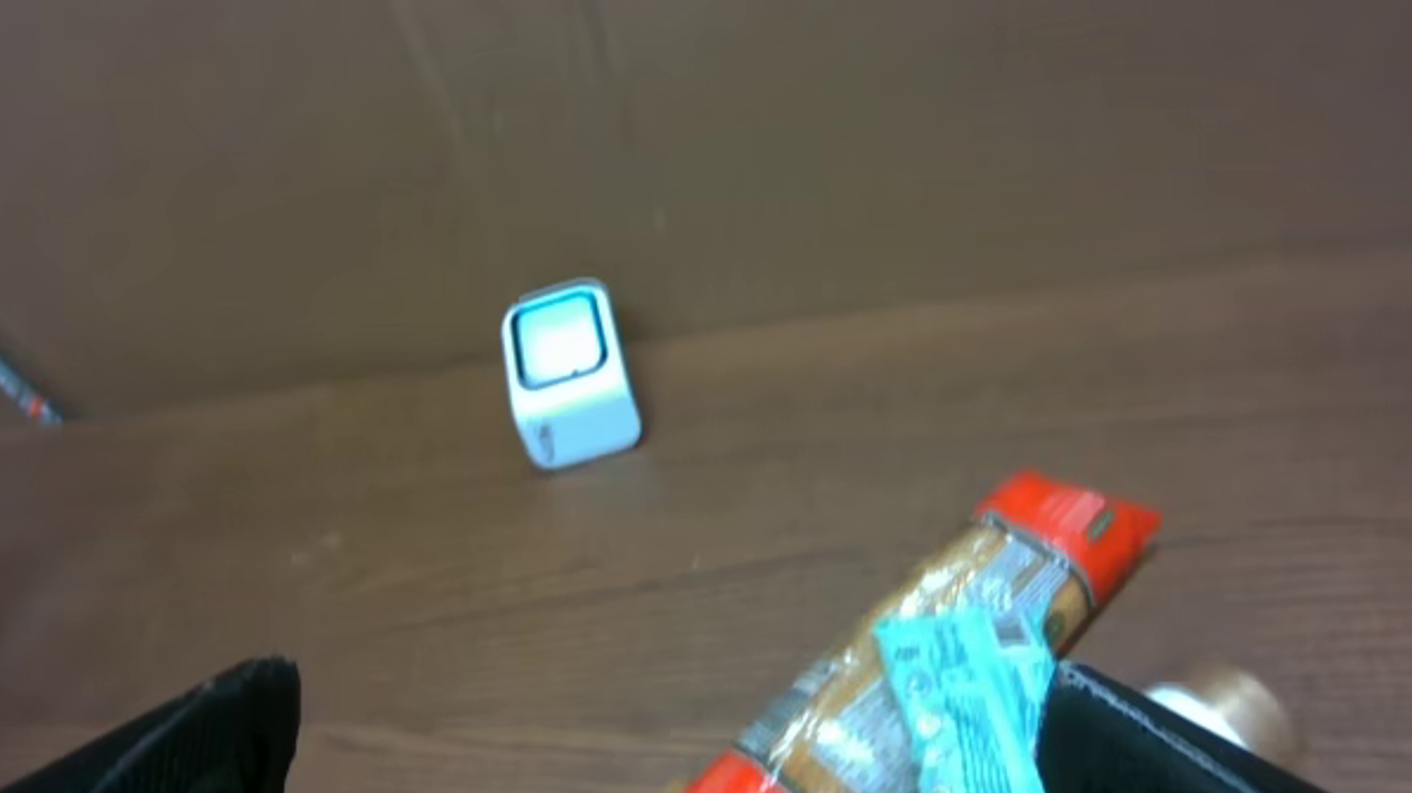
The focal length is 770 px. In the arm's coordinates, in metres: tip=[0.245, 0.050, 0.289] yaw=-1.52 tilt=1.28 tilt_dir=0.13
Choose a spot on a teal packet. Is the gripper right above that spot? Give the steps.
Teal packet: pixel (967, 661)
Going straight down, the gripper lands: below the picture
Error right in the picture ≈ 0.076 m
Error up in the picture ≈ 0.137 m
Picture right, in the arm's axes = (cos(yaw), sin(yaw)) = (cos(-1.52), sin(-1.52)) = (0.051, -0.999)
Picture up, in the arm's axes = (-sin(yaw), cos(yaw)) = (0.999, 0.051)
Move = error right × picture right + error up × picture up = 0.076 × (0.051, -0.999) + 0.137 × (0.999, 0.051) = (0.141, -0.069) m
New position = tip + move = (0.245, 0.050) + (0.141, -0.069) = (0.386, -0.019) m
Distance to move = √(0.141² + (-0.069)²) = 0.157 m
Lined up (within 0.02 m)? 0.157 ≥ 0.02, so no
